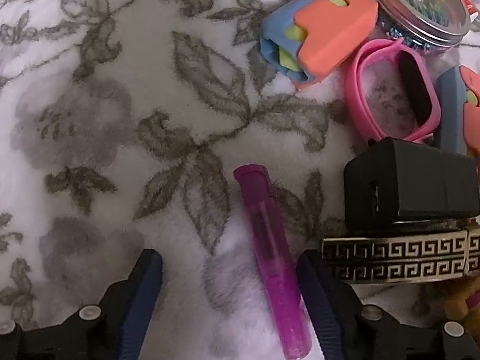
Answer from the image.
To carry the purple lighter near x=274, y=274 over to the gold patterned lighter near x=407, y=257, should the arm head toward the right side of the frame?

Yes

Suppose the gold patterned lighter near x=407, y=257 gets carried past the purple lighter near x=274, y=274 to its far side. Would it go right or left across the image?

Left

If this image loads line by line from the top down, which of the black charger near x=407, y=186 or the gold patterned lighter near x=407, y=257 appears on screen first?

The black charger

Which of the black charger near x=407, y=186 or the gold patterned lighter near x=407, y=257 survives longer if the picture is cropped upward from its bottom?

The black charger

